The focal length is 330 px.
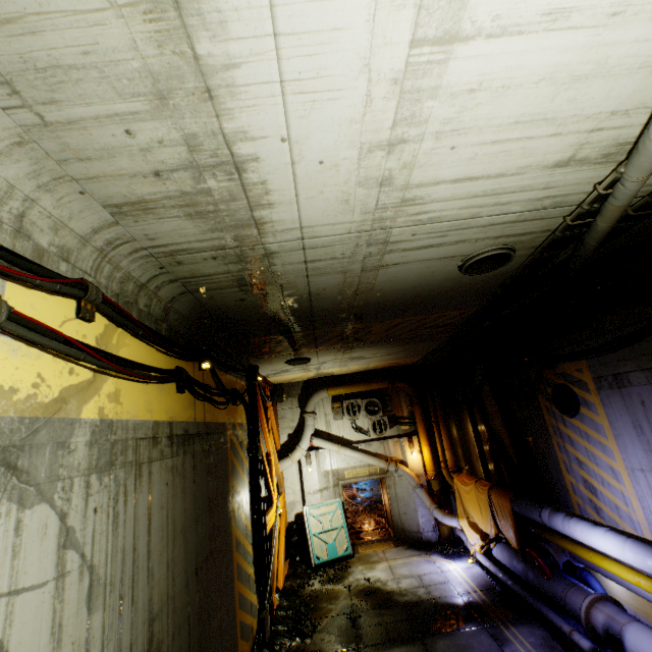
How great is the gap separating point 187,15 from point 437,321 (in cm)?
780

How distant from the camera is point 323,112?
236cm

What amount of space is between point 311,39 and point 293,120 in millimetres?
534

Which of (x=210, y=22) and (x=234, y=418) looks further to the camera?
(x=234, y=418)

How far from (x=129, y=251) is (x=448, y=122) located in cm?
337

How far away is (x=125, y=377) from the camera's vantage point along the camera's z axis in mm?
3623

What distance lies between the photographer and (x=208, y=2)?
1677 millimetres

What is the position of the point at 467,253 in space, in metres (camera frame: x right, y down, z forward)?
(2.11, -1.09, 4.88)

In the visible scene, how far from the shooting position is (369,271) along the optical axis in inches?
197

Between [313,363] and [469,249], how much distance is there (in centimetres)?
764

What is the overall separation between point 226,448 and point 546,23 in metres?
7.37

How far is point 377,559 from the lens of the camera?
12141mm

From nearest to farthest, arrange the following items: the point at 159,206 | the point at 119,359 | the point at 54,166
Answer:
the point at 54,166
the point at 159,206
the point at 119,359

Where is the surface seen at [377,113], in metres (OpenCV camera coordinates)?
(0.38, -1.58, 2.43)

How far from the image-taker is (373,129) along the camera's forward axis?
2.56 meters

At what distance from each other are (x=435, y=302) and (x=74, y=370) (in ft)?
20.1

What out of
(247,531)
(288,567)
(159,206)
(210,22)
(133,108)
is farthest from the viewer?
(288,567)

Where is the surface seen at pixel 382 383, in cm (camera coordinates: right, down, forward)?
(254, 258, 1463)

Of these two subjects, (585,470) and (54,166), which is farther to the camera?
(585,470)

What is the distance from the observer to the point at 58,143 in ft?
7.52

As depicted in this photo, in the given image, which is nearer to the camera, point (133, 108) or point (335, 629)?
point (133, 108)

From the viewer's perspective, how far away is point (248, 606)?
267 inches

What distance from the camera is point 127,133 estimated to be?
2301 mm
